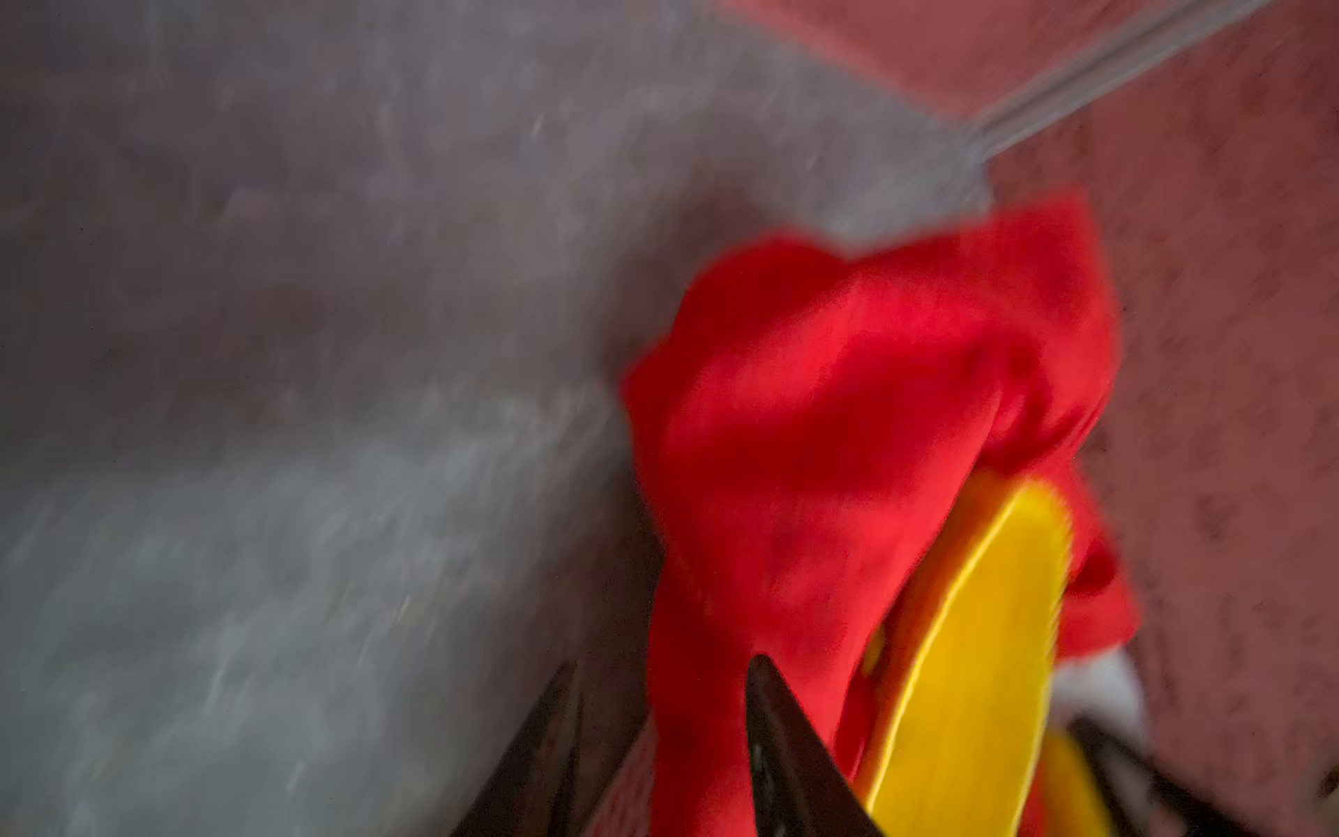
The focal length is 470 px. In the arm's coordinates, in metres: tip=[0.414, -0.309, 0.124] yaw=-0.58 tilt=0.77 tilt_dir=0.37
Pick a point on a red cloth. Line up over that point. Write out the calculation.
Red cloth: at (834, 381)
Going straight down, the gripper lands at: (518, 579)
Error right in the picture: about 0.092 m
Error up in the picture: about 0.072 m
Picture right, in the arm's axes = (cos(yaw), sin(yaw)) = (cos(-0.58), sin(-0.58)) = (0.836, -0.548)
Picture up, in the arm's axes = (-sin(yaw), cos(yaw)) = (0.548, 0.836)
Move = error right * picture right + error up * picture up = 0.092 * (0.836, -0.548) + 0.072 * (0.548, 0.836) = (0.116, 0.010) m
Goal = tip + move = (0.414, -0.309) + (0.116, 0.010) = (0.530, -0.299) m
Length of the move = sqrt(0.116^2 + 0.010^2) = 0.116 m
Lined up to begin with (within 0.02 m)? 0.116 >= 0.02, so no
